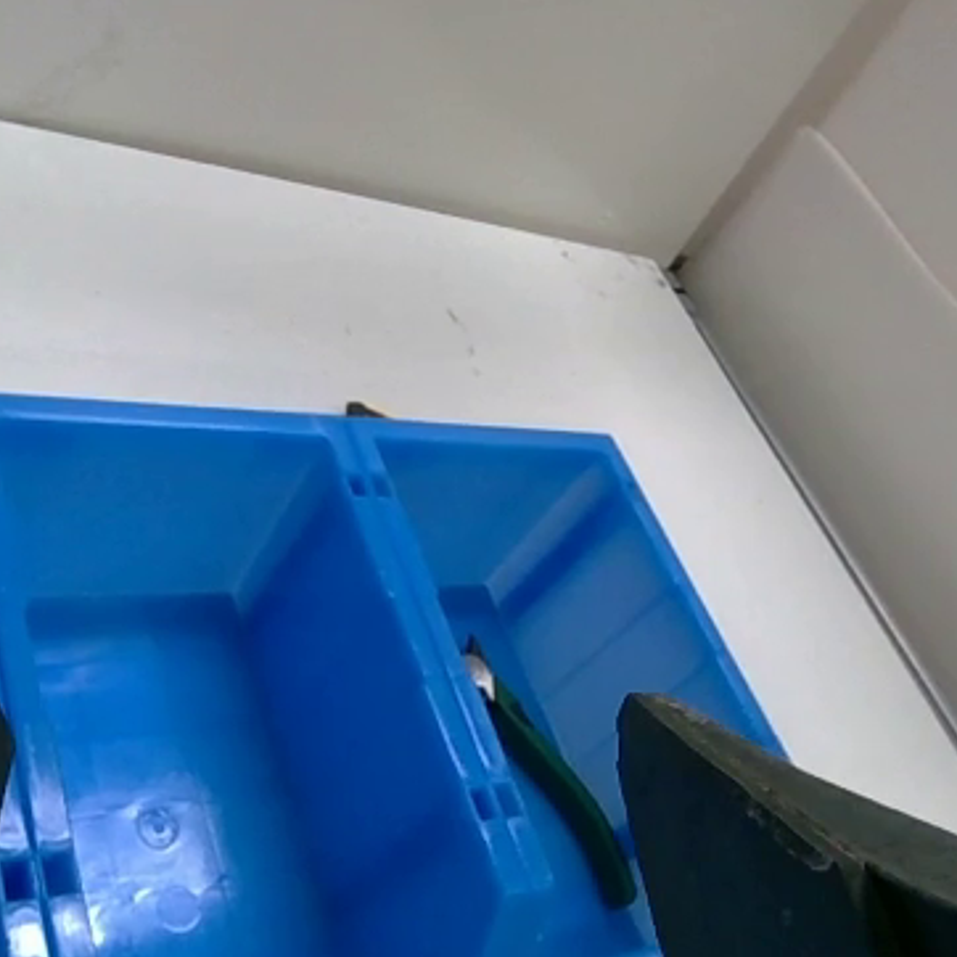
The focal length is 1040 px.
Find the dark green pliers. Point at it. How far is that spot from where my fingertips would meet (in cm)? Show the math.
Where the fingertips would meet: pixel (304, 714), depth ≈ 14.9 cm
Dark green pliers: pixel (530, 746), depth ≈ 49.8 cm
Ahead = object depth - fingertip depth = 49.8 - 14.9 = 34.9 cm
Right of the fingertips ≈ 9.5 cm
Down from the fingertips ≈ 5.4 cm
Total distance = √(ahead² + right² + down²) = √(34.9² + 9.5² + 5.4²) = 36.6 cm
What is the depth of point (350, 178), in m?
0.740
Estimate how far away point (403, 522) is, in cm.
40.2
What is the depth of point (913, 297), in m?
0.758
